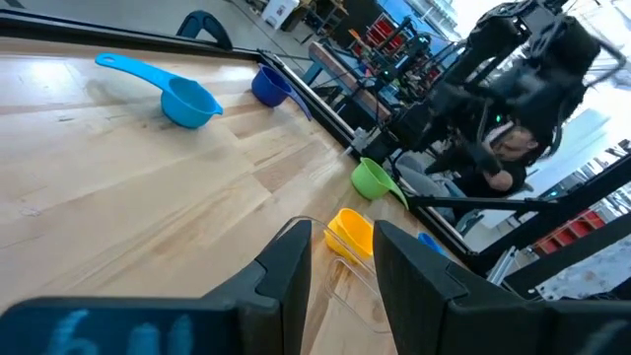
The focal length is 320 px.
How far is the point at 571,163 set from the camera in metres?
3.810

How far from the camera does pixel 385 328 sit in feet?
1.252

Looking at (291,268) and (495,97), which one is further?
(495,97)

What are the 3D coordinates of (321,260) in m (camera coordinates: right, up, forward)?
(0.006, -0.098, 0.391)

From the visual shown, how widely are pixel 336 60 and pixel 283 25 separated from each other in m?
4.132

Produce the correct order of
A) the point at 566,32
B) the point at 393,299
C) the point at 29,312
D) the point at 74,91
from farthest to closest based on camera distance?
the point at 566,32
the point at 74,91
the point at 393,299
the point at 29,312

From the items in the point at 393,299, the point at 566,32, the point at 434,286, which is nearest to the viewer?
the point at 434,286

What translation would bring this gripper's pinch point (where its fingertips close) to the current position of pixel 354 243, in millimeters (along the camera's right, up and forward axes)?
(37, -60, 296)

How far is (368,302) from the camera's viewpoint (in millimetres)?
395

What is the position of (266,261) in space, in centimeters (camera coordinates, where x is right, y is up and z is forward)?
(-1.2, -1.9, 7.3)

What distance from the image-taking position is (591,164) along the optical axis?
147.10 inches

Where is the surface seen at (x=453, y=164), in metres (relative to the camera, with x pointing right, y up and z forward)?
(0.216, 0.026, 0.508)

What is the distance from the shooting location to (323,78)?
5.988 ft

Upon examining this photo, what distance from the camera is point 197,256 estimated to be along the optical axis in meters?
0.276

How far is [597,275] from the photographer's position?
2574 millimetres

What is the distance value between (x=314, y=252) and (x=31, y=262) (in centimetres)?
26.5

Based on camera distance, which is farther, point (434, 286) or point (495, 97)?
point (495, 97)

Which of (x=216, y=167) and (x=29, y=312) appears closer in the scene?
(x=29, y=312)

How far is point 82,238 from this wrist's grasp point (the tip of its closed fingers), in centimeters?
20.9

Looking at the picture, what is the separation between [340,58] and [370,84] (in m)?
0.256

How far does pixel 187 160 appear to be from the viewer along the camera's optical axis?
353 millimetres

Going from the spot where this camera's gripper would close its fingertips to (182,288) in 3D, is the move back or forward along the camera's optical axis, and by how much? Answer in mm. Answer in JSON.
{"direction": "forward", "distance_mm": 137}

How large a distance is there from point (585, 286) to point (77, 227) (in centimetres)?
351.1

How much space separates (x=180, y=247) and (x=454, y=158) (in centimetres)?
41.2

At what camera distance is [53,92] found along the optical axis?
11.50 inches

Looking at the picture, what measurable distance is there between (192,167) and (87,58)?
0.567ft

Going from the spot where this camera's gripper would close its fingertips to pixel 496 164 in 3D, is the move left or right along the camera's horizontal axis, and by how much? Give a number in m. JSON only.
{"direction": "right", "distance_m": 0.246}
